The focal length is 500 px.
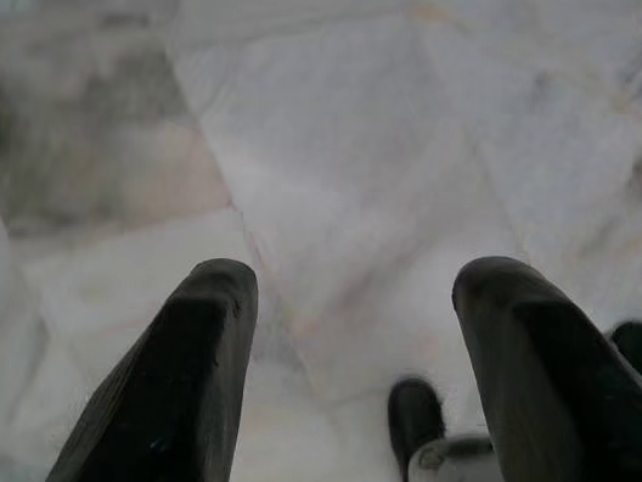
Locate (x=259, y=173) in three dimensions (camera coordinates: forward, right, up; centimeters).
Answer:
(66.7, -8.2, 9.0)

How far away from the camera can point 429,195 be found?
65.4 cm

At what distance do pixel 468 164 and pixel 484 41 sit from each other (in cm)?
16.8

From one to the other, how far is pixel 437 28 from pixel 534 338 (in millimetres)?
684

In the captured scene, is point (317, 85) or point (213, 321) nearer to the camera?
point (213, 321)

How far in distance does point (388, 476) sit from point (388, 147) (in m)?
0.426

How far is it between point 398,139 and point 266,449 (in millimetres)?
441

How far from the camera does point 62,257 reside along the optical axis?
0.673 metres

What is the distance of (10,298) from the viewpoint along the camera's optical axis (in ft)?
2.206

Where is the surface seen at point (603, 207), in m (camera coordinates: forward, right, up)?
(0.644, 0.369, 0.044)

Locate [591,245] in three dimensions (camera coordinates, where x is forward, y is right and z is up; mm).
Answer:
(641, 352, -6)

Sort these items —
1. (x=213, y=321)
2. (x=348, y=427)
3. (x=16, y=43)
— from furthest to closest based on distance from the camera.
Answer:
(x=16, y=43)
(x=348, y=427)
(x=213, y=321)

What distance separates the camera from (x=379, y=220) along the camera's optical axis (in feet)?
2.146

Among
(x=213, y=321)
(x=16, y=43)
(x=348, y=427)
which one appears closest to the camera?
(x=213, y=321)

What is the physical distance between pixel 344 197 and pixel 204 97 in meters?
0.234

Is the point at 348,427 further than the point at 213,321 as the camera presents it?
Yes

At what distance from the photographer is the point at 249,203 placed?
66.4 cm

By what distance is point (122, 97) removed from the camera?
0.689 m

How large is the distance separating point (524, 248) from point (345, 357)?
0.272 m

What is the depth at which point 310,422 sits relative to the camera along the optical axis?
639 mm

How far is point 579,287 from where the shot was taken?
2.096 ft

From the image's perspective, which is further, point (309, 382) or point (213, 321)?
point (309, 382)

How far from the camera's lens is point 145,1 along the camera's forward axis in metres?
0.698
